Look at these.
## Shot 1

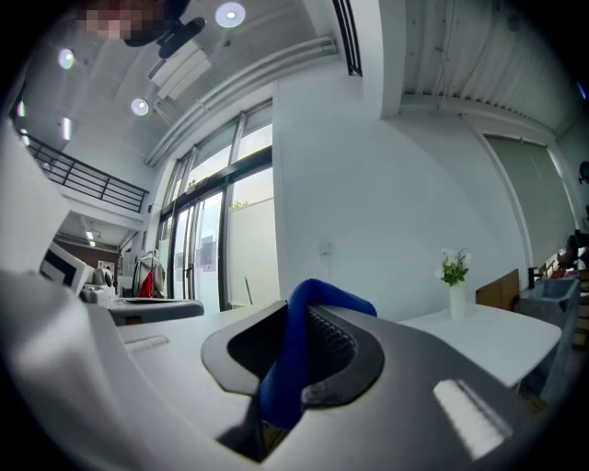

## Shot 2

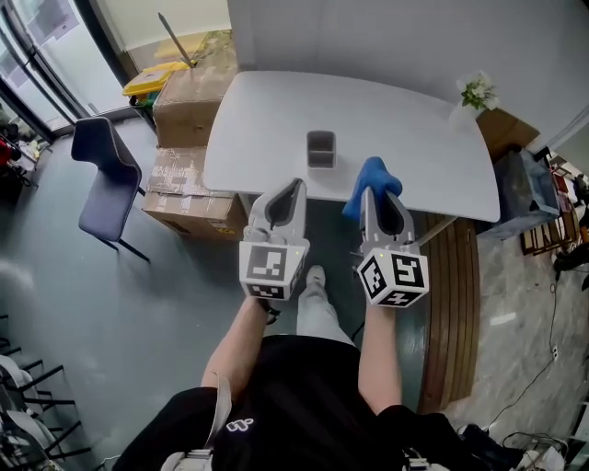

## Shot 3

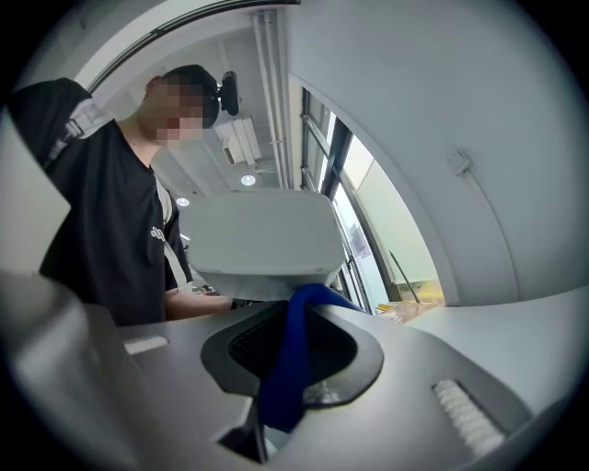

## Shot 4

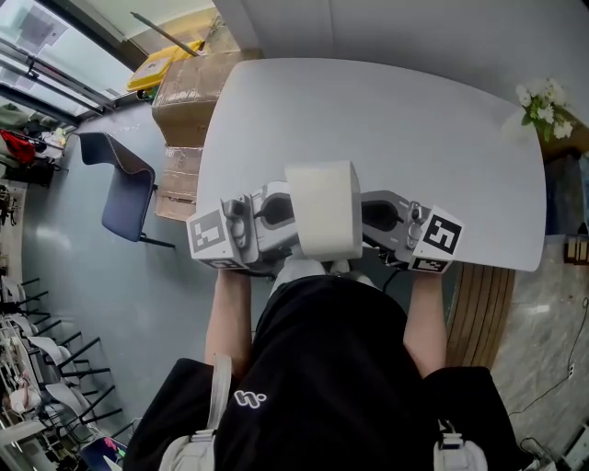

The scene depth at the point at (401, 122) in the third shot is 0.51m.
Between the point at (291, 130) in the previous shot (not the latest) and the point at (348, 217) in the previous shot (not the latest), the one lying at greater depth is the point at (291, 130) in the previous shot (not the latest).
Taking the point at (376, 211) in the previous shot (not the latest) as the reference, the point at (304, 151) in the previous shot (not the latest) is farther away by 2.27m.
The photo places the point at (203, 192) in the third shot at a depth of 4.76m.
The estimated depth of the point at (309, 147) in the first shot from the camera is 1.17m.
